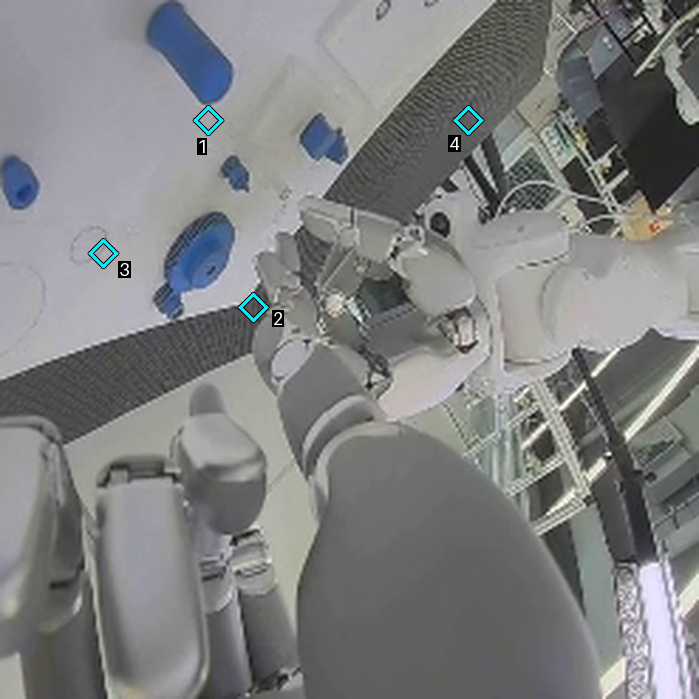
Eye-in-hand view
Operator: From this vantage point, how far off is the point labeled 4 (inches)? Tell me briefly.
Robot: Depth: 20.8 inches.
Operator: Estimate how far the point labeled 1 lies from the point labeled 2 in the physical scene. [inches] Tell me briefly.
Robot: Looks like 12.2 inches.
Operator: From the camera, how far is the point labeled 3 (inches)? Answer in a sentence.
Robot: I'd estimate 8.1 inches.
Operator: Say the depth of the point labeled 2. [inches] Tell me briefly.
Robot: Around 19.7 inches.
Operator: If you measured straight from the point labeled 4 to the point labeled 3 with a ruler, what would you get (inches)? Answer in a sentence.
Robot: My estimate is 20.0 inches.
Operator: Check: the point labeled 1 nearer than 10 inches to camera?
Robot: Yes.
